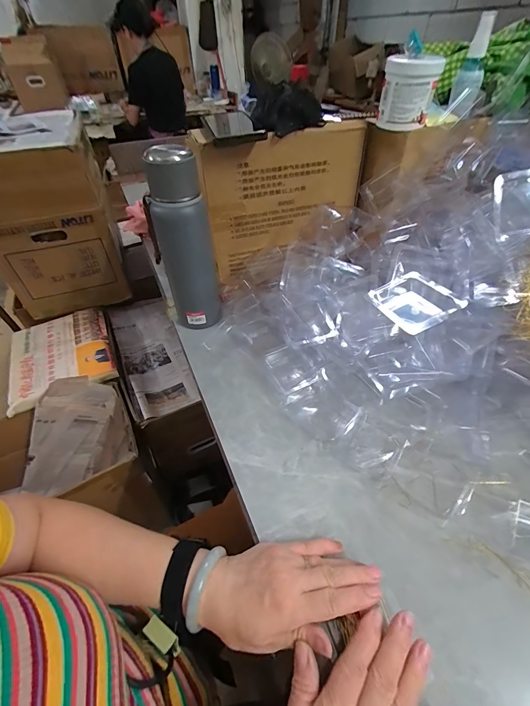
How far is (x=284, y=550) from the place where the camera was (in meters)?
0.30

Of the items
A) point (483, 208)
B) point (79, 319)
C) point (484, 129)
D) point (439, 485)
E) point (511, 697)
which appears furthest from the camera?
point (79, 319)

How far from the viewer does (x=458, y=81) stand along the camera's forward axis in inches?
19.12

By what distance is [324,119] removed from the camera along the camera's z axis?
51.7 cm

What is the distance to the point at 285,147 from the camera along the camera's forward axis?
49.9 cm

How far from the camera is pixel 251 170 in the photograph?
1.655ft

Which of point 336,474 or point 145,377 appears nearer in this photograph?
point 336,474

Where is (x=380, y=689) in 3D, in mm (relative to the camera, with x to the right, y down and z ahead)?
(85, 249, 230)

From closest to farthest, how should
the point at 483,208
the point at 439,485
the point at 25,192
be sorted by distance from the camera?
the point at 439,485
the point at 483,208
the point at 25,192

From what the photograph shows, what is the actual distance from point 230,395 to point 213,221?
30.5 centimetres

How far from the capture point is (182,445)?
3.312 feet

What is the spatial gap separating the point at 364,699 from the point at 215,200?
60.3cm

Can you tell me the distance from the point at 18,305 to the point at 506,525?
4.780 feet

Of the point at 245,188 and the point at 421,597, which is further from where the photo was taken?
the point at 245,188

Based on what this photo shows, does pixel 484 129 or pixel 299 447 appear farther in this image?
pixel 484 129

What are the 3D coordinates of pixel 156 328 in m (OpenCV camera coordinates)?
(-0.408, -0.092, 1.172)

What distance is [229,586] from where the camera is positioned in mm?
281

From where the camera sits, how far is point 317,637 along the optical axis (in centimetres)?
25.1

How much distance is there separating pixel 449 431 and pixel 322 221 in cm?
41.8

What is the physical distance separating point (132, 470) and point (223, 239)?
0.59m

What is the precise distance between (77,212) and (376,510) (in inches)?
41.94

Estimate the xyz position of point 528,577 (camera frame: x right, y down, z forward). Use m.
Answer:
(0.260, 0.222, 0.308)

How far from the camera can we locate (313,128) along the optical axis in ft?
1.62
